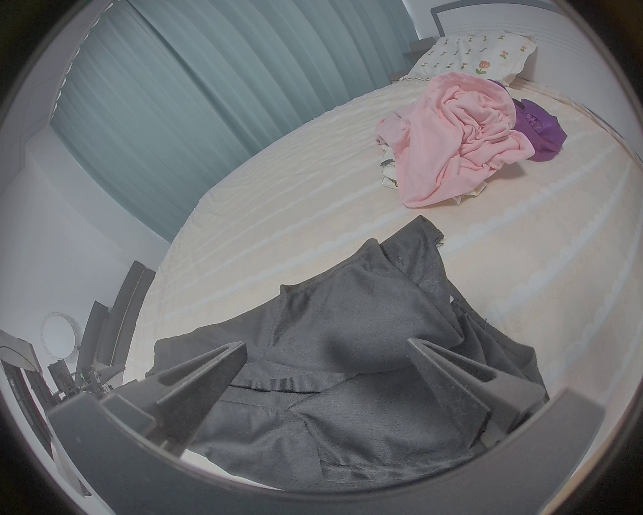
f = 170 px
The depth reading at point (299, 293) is twenty centimetres.
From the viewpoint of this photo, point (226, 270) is thirty-four centimetres away.
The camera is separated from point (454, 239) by sixteen centimetres.
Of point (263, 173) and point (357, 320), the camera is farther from point (263, 173).
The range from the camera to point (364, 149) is thirty-five centimetres.
